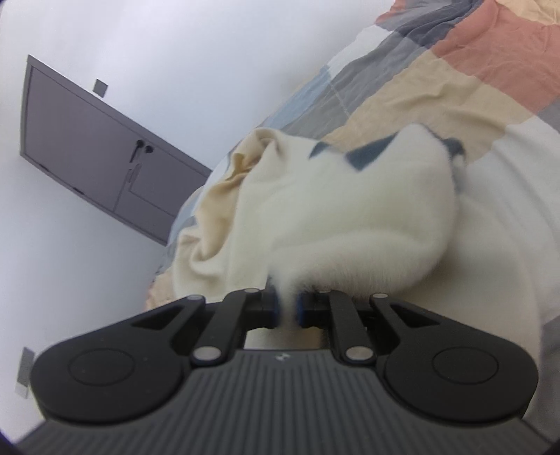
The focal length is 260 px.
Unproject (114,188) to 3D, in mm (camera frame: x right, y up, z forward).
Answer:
(-1195, 196, 1548)

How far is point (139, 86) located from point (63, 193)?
1155 millimetres

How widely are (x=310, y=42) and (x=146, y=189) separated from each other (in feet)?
4.368

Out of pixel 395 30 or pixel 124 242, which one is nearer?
pixel 395 30

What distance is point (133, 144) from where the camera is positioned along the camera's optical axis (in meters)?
1.316

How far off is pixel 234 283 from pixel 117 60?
1.327m

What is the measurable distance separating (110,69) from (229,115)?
2.393 ft

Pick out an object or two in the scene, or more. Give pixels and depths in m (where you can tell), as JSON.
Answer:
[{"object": "patchwork bedspread", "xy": [420, 87], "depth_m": 0.298}, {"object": "fuzzy white sweater", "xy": [350, 209]}]

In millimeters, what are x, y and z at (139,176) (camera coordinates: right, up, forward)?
(-935, 252, 1488)

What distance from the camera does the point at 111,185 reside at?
153.0cm

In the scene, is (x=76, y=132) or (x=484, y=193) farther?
(x=76, y=132)

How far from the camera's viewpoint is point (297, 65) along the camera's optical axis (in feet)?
3.463

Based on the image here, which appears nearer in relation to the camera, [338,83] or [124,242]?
[338,83]

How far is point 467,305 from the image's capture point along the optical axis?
0.482ft

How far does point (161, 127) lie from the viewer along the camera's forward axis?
4.146ft

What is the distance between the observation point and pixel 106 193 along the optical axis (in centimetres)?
157.9

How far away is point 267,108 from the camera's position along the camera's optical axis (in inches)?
47.67

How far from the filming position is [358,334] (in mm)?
66
